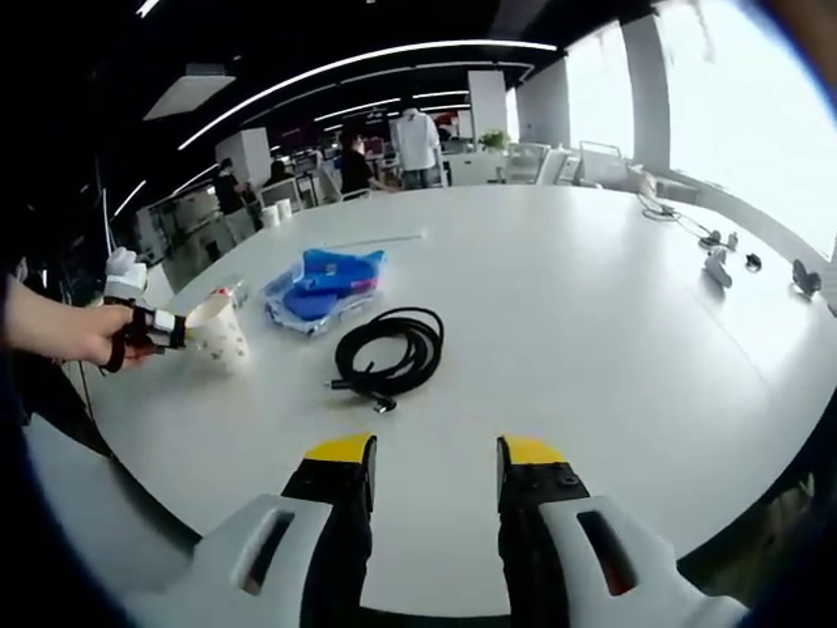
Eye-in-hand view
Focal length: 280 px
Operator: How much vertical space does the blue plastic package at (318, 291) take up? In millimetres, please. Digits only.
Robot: 46
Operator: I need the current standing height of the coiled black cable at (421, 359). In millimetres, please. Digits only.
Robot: 18
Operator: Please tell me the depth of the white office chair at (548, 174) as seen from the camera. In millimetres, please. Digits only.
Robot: 1538
